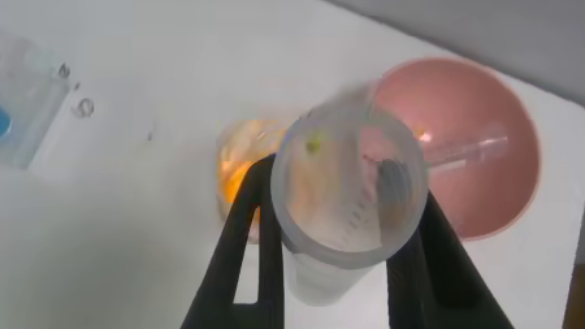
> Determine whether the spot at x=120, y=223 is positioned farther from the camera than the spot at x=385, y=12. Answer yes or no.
no
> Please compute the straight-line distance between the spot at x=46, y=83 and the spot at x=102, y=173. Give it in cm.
It comes to 8.6 cm.
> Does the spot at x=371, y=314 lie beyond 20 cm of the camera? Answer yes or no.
yes
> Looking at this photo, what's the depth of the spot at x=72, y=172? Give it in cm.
It's 35.6 cm away.
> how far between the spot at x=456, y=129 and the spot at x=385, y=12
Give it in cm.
They're about 13.4 cm apart.
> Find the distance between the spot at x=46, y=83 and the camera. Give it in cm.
35.4 cm.
